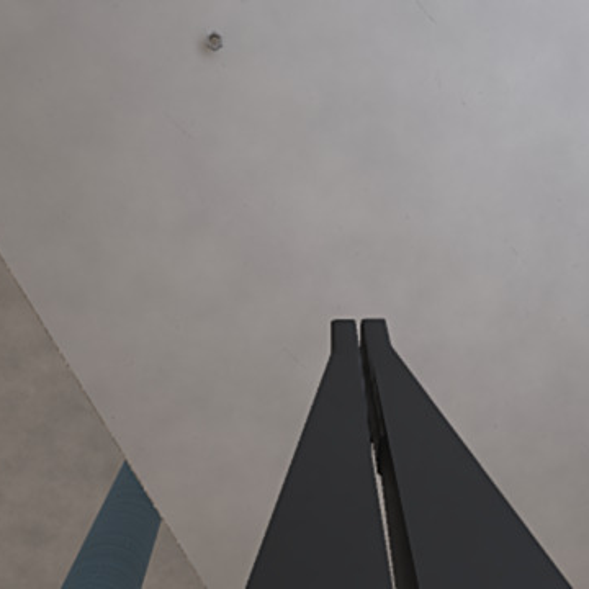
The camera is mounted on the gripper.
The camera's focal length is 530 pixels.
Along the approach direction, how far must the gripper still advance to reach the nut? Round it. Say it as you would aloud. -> Twenty-eight centimetres.
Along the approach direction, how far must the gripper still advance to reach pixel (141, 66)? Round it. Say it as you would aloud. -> Twenty-eight centimetres.
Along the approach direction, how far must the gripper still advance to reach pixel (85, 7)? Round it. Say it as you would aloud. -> Twenty-eight centimetres.
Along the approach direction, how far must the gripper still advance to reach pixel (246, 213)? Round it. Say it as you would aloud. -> Twenty-five centimetres.
